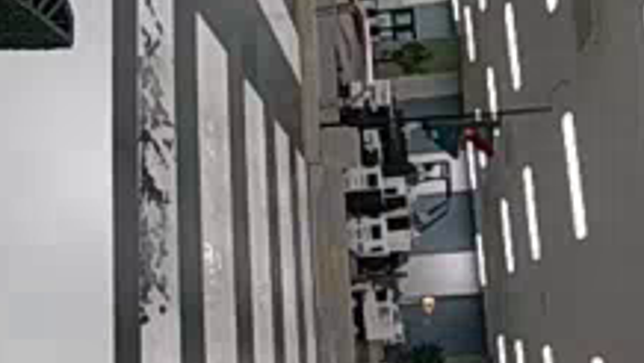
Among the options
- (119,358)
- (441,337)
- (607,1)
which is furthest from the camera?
(441,337)

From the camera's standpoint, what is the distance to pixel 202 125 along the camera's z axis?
3333 mm

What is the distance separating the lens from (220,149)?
362.0 cm

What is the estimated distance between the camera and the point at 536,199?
327.09 inches

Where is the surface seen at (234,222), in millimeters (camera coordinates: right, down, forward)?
(-519, 249, 3801)

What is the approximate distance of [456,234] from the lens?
49.013 ft

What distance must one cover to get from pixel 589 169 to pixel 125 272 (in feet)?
15.94

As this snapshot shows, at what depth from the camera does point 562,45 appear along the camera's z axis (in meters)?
6.54

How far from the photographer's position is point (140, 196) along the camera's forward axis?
248.5cm

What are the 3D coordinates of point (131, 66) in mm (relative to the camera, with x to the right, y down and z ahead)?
(-746, -448, 2526)

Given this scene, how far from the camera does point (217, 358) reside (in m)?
3.22

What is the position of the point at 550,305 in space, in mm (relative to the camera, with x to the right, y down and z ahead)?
(2842, 1551, 7928)

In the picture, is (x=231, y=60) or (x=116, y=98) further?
(x=231, y=60)

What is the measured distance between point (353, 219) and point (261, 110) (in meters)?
4.83

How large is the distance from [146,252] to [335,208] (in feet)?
17.12

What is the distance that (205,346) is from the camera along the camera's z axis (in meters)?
3.06

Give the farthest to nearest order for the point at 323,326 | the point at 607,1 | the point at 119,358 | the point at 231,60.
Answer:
the point at 323,326
the point at 607,1
the point at 231,60
the point at 119,358

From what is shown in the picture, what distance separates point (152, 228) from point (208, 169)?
857 millimetres

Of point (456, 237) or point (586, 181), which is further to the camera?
point (456, 237)

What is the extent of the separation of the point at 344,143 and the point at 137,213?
15.306 ft

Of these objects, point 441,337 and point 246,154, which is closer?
point 246,154

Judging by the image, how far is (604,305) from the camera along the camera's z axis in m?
5.70

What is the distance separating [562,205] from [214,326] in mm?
4888
